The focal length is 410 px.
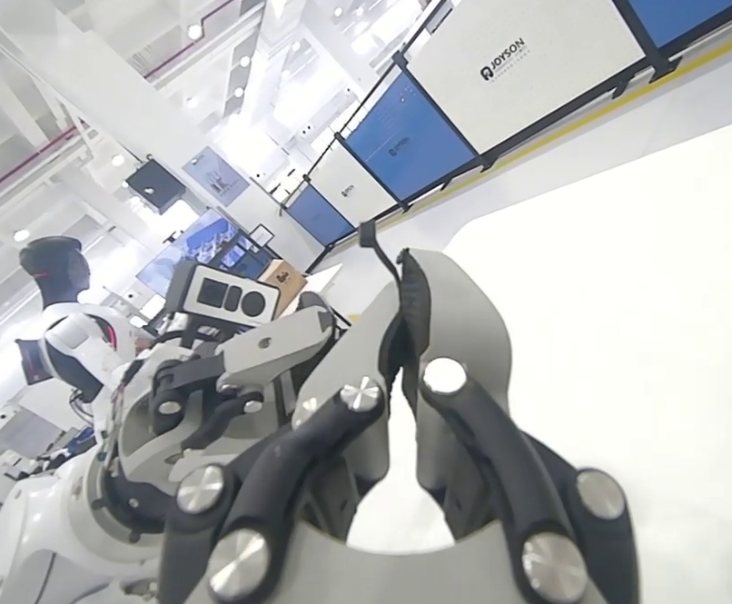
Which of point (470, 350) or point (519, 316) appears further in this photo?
point (519, 316)

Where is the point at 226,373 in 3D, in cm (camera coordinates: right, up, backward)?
(-5.8, -3.0, -19.1)

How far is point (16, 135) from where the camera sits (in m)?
4.82

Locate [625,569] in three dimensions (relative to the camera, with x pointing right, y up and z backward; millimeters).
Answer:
(40, -40, -58)

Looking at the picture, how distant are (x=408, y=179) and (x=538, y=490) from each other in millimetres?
4224

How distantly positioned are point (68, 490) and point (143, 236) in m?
5.82

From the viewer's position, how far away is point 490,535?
2.48 inches

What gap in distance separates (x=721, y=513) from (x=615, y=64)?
290.6 centimetres

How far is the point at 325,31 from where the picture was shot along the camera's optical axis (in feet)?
18.39

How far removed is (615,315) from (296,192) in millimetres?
5354

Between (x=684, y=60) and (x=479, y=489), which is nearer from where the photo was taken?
(x=479, y=489)

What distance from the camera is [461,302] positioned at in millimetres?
105

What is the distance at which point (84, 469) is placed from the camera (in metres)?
0.26

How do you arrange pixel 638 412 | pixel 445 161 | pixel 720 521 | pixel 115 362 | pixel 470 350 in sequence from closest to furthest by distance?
pixel 470 350, pixel 720 521, pixel 638 412, pixel 115 362, pixel 445 161

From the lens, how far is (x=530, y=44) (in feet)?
7.94

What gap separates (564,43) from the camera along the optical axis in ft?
7.50

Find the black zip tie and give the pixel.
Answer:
(370, 237)

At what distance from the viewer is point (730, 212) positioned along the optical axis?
0.28m
